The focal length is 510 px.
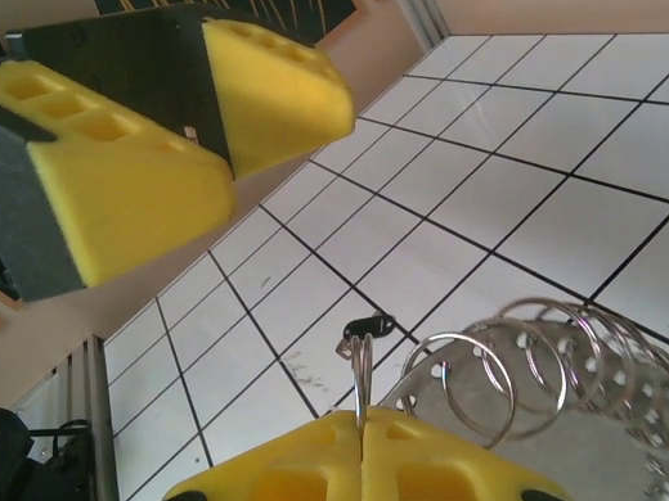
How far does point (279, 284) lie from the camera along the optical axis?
1.903 ft

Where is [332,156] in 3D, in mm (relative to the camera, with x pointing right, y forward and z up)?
(-2, 732, 136)

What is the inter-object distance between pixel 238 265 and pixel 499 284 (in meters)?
0.370

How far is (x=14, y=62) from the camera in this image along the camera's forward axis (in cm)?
13.1

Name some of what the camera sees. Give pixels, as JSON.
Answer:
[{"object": "single keyring", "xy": [362, 380]}]

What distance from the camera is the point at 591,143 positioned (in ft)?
1.474

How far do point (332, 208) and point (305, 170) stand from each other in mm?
144

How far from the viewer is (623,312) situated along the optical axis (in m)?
0.325

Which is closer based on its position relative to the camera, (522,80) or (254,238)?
(522,80)

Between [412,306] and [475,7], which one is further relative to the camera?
[475,7]

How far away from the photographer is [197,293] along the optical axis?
679mm

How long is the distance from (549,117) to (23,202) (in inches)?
19.99

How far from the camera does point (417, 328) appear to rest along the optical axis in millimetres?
418

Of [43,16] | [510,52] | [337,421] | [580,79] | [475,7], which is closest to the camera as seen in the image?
[337,421]

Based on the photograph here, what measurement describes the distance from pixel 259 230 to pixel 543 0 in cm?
46.7

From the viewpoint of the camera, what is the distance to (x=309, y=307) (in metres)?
0.519

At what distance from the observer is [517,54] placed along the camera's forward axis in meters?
0.630

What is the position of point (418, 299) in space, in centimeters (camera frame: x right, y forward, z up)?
(7.3, 43.9, -4.3)
